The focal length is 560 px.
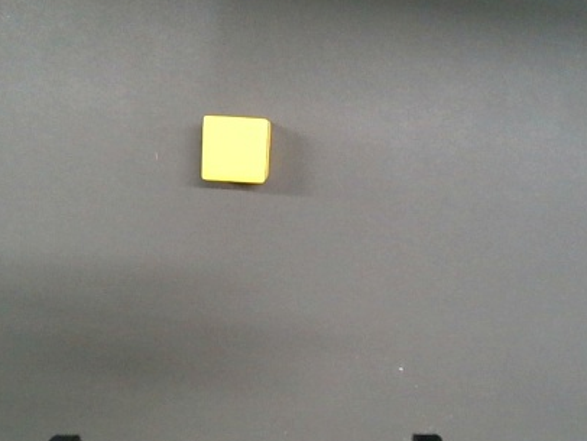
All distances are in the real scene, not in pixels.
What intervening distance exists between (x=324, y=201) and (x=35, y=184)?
0.843ft

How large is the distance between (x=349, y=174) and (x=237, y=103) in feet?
0.369

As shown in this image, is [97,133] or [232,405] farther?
[232,405]

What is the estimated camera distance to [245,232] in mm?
496

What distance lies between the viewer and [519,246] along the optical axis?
0.496 meters

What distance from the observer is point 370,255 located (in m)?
0.498

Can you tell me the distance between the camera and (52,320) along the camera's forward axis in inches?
19.98

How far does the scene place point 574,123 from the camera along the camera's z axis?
0.482m

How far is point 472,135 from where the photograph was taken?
0.484m

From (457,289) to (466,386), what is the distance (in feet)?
0.306

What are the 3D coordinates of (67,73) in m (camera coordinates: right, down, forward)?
(-0.194, -0.126, 0.479)

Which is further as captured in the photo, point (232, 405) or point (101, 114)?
point (232, 405)

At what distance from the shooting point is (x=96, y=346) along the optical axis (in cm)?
51.0

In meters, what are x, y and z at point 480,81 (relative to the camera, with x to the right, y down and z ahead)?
(0.155, -0.115, 0.478)

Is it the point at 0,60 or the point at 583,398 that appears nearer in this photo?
the point at 0,60

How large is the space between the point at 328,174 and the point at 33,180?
0.261 meters

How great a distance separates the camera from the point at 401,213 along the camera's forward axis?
49.3cm

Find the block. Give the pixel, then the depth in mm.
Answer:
(237, 148), 440 mm
